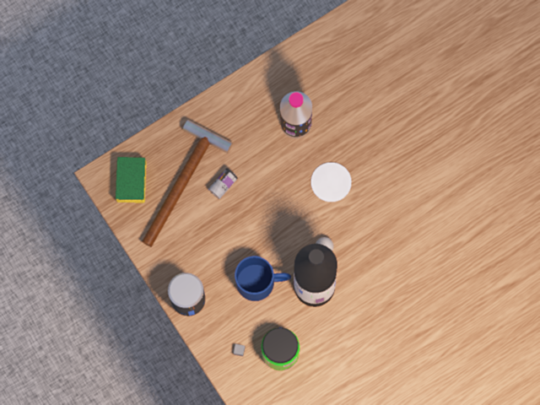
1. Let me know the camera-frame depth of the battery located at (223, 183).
About 416 cm
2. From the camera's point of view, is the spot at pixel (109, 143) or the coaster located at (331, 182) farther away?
The spot at pixel (109, 143)
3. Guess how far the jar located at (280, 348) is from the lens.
About 401 cm
